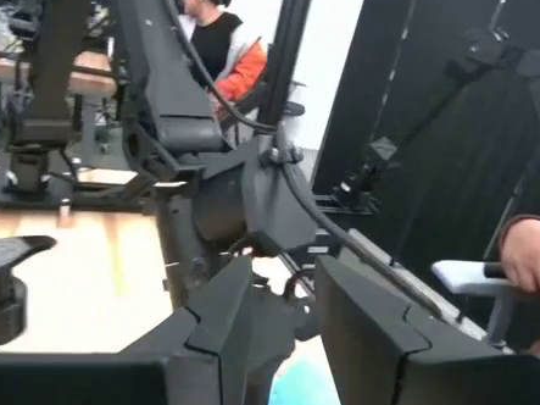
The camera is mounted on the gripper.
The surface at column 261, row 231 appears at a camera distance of 24.7 cm.
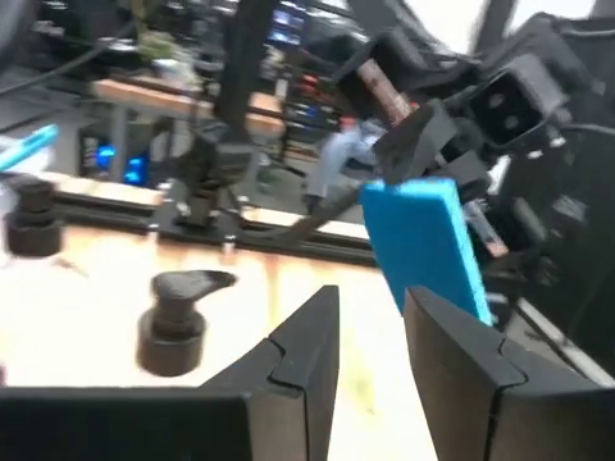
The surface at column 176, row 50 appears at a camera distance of 206.6 cm.
